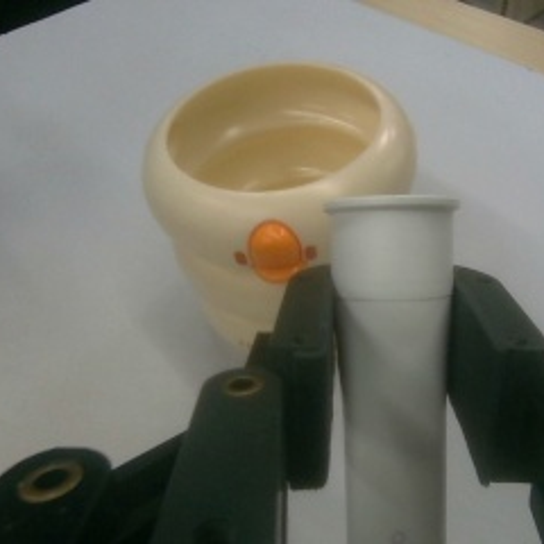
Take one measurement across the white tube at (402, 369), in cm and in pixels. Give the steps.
True size ≈ 1.8 cm
Edges: (343, 369), (445, 369)
Size in pixels = 445 - 343 = 102 px
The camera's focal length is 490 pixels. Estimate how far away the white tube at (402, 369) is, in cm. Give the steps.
Distance = focal length * true size / size in pixels = 490 * 1.8 / 102 = 8.6 cm
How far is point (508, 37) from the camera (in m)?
0.452
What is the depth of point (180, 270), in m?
0.270
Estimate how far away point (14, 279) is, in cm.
27.1
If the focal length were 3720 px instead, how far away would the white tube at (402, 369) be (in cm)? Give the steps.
Distance = focal length * true size / size in pixels = 3720 * 1.8 / 102 = 65.6 cm
